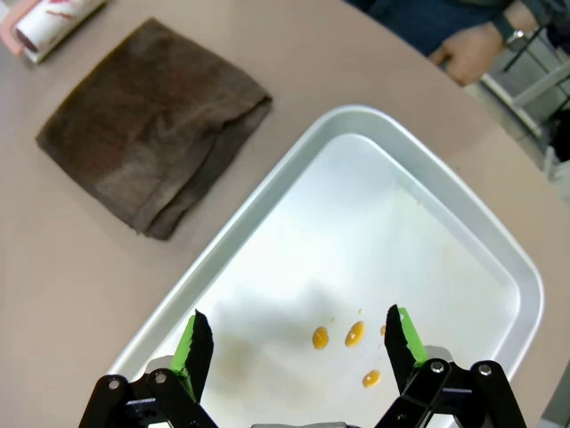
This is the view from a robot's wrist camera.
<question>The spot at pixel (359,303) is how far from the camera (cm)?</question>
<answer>25 centimeters</answer>
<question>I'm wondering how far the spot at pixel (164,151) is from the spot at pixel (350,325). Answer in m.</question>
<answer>0.20 meters</answer>
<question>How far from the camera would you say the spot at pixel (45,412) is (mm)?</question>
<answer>201 millimeters</answer>
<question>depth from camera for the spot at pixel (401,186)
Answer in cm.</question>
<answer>27 centimeters</answer>
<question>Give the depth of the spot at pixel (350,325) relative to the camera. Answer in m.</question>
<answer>0.25 meters</answer>
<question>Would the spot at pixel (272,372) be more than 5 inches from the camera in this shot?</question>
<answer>Yes</answer>
